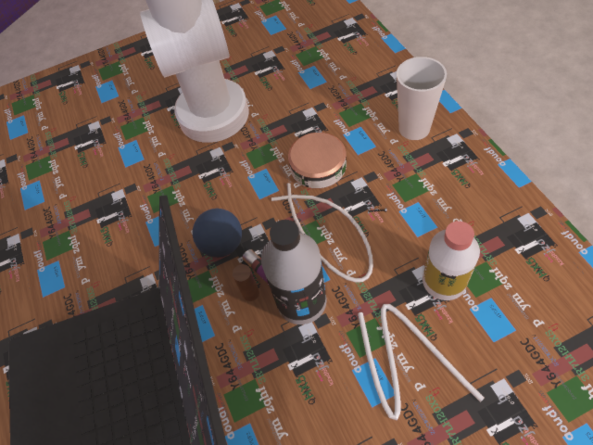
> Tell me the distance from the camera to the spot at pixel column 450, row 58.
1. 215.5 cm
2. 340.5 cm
1.
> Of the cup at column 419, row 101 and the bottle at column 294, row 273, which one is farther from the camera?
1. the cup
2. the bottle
1.
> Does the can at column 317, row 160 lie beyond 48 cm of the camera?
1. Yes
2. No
1.
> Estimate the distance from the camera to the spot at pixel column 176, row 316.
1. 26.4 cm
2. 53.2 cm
2.
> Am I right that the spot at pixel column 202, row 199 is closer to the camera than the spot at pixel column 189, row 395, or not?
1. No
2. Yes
1.
